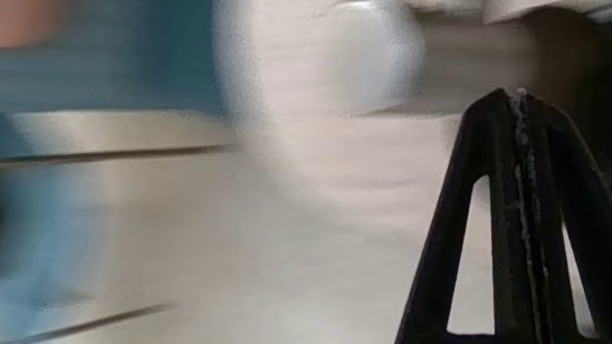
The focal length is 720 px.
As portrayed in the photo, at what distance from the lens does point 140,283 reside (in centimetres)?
217.8

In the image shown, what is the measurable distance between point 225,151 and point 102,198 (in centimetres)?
58.8

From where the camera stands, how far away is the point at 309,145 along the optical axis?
0.53 metres

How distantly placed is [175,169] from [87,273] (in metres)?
0.58

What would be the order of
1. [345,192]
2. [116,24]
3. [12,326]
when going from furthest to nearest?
[12,326], [116,24], [345,192]

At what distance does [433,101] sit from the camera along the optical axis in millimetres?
166

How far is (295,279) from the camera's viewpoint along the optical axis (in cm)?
171.7

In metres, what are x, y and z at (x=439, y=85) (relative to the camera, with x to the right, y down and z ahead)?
(0.031, -0.020, 0.163)

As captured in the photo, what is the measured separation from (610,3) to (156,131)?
175.9 centimetres

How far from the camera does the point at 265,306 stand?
180.1cm

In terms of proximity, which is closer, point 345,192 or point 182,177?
point 345,192

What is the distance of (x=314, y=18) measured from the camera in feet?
1.69

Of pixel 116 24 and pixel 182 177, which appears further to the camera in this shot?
pixel 182 177

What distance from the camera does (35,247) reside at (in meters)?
1.64

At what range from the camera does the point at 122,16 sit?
1237mm

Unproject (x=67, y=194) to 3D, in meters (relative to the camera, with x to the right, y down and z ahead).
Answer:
(-0.476, 0.045, 1.600)

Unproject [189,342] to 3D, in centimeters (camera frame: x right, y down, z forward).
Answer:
(-29.9, 45.4, 203.4)

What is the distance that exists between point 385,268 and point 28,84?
0.75m

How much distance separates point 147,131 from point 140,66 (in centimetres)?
77.9

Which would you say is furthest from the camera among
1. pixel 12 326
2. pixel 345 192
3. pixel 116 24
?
pixel 12 326

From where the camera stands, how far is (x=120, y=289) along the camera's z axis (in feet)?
7.41

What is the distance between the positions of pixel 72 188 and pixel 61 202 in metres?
0.04
